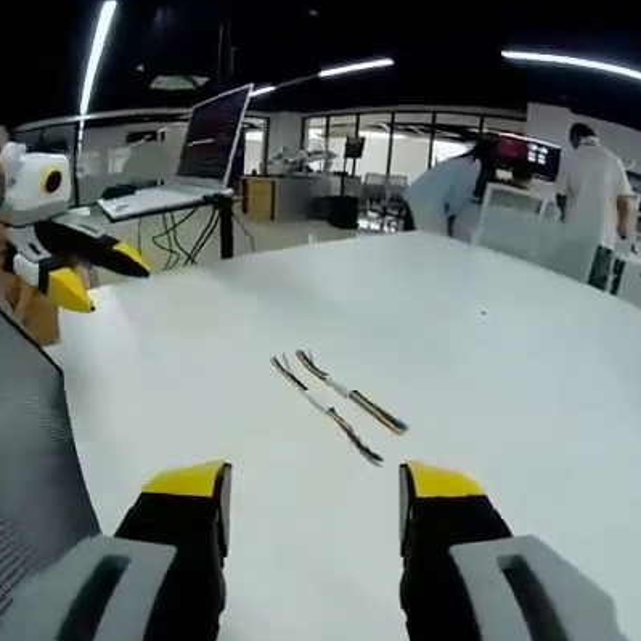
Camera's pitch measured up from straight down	64°
